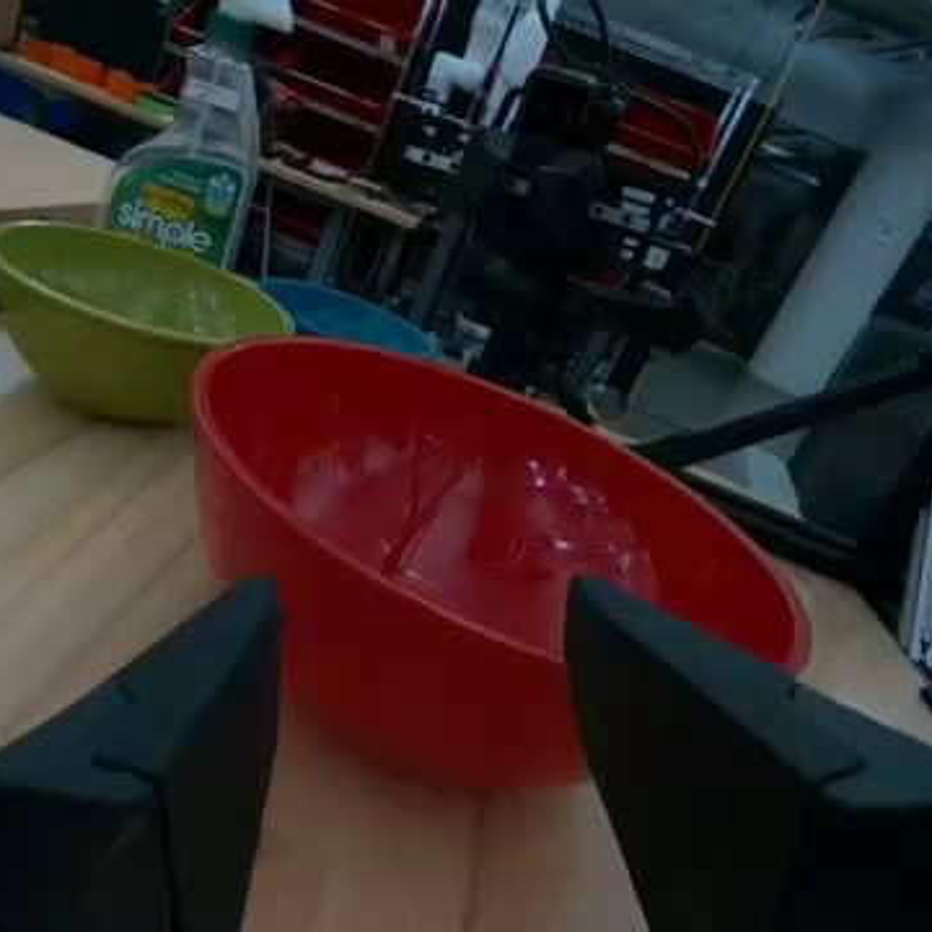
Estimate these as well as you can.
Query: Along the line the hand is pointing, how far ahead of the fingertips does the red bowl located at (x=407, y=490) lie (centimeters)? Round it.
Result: 31 cm
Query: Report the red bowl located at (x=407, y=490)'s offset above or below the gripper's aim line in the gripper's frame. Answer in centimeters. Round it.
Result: down: 10 cm
